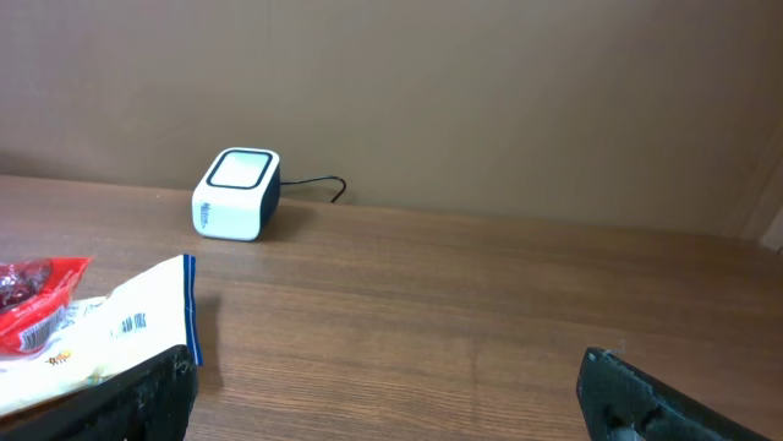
In the left-right direction, the printed barcode near (33, 336) is displaced from the claw by 25.0 centimetres left.
Measured along the approach axis, the fingertips are short of the printed barcode near (33, 336) by 14.4 centimetres.
